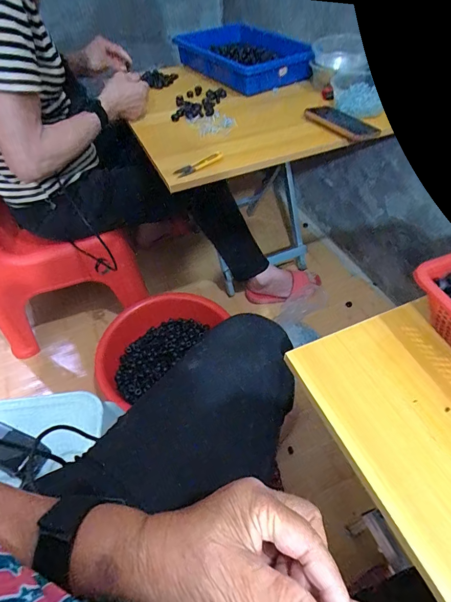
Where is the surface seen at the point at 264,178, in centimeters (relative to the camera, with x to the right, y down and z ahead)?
(13.7, -42.6, 123.1)

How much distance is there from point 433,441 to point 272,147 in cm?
58.3

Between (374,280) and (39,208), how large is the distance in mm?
953

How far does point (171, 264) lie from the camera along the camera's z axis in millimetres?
1281

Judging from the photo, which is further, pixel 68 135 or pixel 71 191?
pixel 71 191

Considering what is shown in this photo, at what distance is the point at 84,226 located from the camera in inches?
32.91

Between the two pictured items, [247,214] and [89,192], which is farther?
[247,214]

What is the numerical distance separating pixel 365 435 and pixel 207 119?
0.768m

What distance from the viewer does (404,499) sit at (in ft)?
0.976

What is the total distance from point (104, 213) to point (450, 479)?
80.8 centimetres

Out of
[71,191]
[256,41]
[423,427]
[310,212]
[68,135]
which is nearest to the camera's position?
[423,427]

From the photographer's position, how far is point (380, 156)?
3.087 feet

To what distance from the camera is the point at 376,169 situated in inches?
38.29

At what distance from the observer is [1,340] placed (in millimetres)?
1011

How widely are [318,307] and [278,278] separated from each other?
0.204 metres

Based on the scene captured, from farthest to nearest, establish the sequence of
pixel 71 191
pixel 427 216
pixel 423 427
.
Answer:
pixel 427 216 → pixel 71 191 → pixel 423 427

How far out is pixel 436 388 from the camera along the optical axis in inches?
14.25

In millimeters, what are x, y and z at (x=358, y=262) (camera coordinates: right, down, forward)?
(437, -127, 1156)

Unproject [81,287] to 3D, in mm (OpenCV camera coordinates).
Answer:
(-428, -40, 1044)

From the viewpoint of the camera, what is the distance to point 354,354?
38.3 cm

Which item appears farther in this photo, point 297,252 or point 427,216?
point 297,252

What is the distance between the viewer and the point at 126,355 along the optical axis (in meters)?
0.919

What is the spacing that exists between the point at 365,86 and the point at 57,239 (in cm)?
80.2
